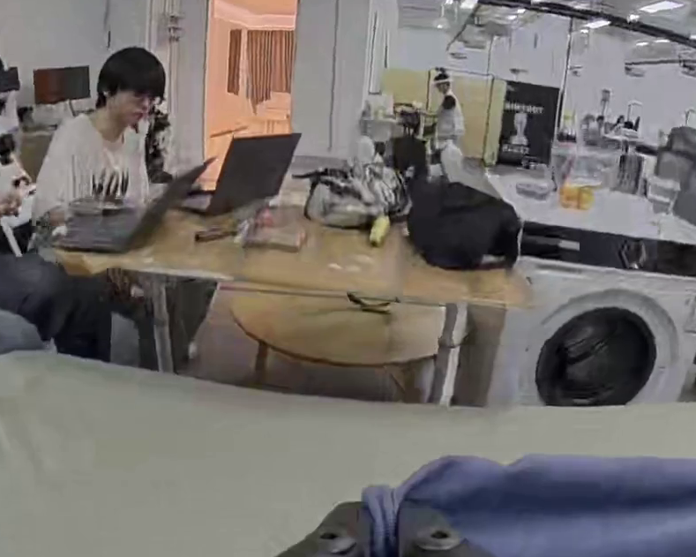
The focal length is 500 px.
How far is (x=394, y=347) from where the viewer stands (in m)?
1.363

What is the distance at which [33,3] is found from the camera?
3.887m

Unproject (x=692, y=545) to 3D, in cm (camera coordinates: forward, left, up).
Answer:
(12.4, -11.2, -8.8)

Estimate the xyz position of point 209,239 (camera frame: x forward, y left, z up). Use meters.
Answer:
(1.089, 0.308, 0.086)

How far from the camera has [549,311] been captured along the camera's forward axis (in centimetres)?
115.8

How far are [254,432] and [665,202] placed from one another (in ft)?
3.899

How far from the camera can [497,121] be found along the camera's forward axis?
22.254 feet

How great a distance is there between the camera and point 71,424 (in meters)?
0.734

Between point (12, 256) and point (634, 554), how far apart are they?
60.92 inches

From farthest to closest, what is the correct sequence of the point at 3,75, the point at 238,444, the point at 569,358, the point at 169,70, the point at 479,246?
the point at 169,70
the point at 3,75
the point at 569,358
the point at 479,246
the point at 238,444

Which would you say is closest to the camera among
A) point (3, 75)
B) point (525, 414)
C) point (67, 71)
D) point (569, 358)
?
point (525, 414)

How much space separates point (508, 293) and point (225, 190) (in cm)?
71.1

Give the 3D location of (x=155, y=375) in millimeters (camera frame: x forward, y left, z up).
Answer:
(912, 371, -185)

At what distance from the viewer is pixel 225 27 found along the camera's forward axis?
18.704 feet

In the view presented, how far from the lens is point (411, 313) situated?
1558 millimetres

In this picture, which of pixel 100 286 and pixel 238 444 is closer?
pixel 238 444

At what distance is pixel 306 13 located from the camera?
17.479 ft

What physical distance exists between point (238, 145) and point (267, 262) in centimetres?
34.7

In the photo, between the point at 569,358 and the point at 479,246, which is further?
the point at 569,358

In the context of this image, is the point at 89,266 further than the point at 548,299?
No

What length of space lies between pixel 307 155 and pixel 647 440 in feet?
18.033

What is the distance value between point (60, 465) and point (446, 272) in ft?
2.672

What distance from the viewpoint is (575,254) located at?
3.609ft
